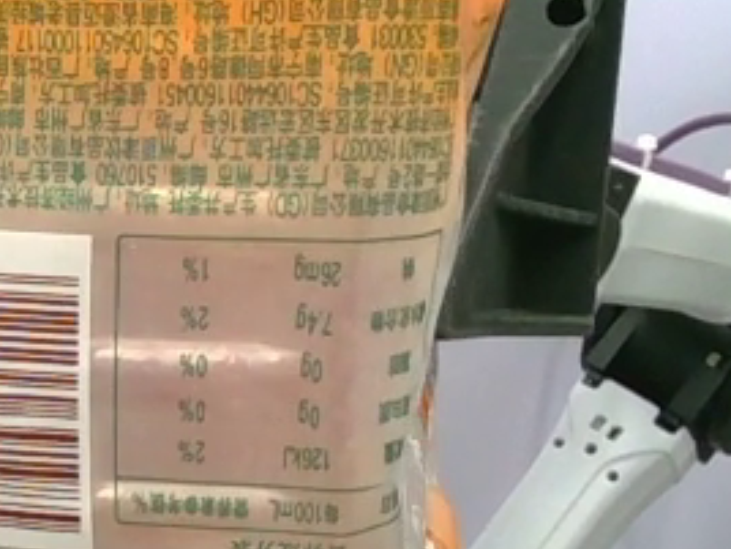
| depth at the surface at x=238, y=211 | 11.8 cm |
| the surface at x=658, y=36 or the surface at x=64, y=533 farther away | the surface at x=658, y=36 |
| farthest of the surface at x=647, y=288 and the surface at x=66, y=307 | the surface at x=647, y=288 |
| the surface at x=410, y=487 camera depth | 12.7 cm |
